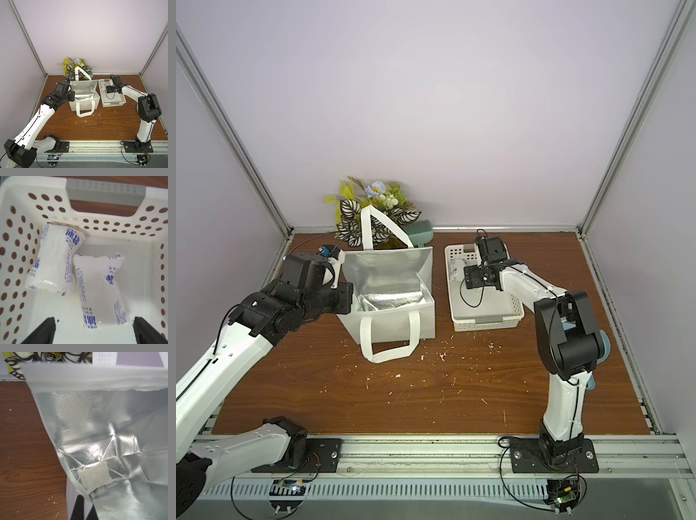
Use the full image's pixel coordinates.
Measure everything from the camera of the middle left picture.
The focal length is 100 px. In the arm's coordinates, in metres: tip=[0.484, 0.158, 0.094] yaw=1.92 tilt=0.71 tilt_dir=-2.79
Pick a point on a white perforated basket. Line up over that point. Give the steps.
White perforated basket: at (35, 183)
Going straight down, the gripper lands at: (90, 317)
Error right in the image ≈ -0.063 m
Error up in the image ≈ 0.135 m
Image right, in the arm's axes = (cos(yaw), sin(yaw)) = (cos(1.92), sin(1.92)) = (-0.342, 0.940)
Image up, in the arm's axes = (-sin(yaw), cos(yaw)) = (-0.940, -0.342)
Move = error right * image right + error up * image up = -0.063 * (-0.342, 0.940) + 0.135 * (-0.940, -0.342) = (-0.105, -0.105) m
New position = tip + move = (0.484, 0.158) + (-0.105, -0.105) = (0.379, 0.053) m
Length of the move = sqrt((-0.105)^2 + (-0.105)^2) = 0.148 m
Lined up before the move (within 0.02 m)? 0.148 >= 0.02, so no
